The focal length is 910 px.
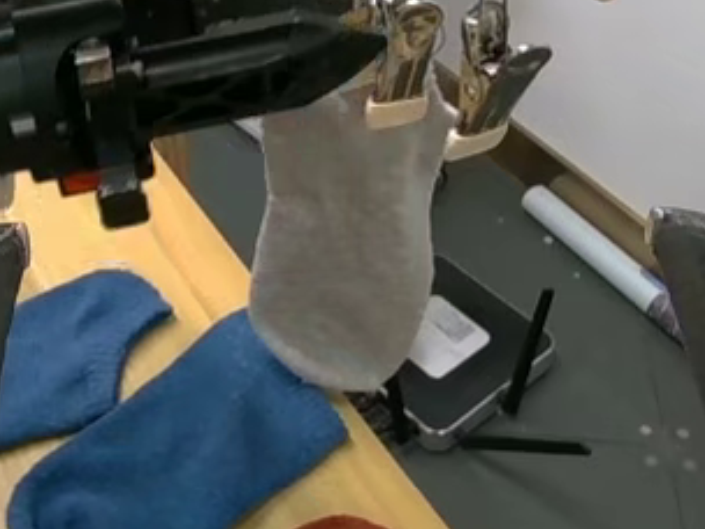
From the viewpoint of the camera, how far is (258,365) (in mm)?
424

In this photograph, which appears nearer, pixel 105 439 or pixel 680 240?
pixel 680 240

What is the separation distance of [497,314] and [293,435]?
775 millimetres

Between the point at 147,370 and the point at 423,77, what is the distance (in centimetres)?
22.5

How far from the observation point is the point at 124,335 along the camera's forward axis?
442mm

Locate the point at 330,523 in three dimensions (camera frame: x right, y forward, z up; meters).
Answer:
(-0.010, 0.382, -0.103)

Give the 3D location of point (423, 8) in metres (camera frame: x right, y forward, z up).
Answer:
(0.021, 0.262, 0.075)

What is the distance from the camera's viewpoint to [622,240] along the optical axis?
4.337 ft

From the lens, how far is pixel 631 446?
110.8 centimetres

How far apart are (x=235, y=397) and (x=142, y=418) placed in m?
0.041

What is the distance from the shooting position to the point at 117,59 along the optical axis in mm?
230

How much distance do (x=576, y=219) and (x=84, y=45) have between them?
1.147 meters

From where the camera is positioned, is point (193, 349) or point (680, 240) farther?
point (193, 349)

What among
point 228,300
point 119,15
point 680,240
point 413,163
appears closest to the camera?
point 680,240

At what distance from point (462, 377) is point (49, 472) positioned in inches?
29.64

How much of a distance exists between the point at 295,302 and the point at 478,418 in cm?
70.5

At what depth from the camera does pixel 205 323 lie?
46.0 centimetres

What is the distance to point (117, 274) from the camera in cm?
47.1

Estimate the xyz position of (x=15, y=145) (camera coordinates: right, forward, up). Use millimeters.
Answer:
(-89, 232, 31)

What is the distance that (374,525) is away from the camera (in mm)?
381

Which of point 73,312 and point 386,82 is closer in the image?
point 386,82

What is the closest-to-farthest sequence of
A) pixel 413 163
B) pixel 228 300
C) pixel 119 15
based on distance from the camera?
pixel 119 15 < pixel 413 163 < pixel 228 300

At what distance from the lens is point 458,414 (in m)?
1.059
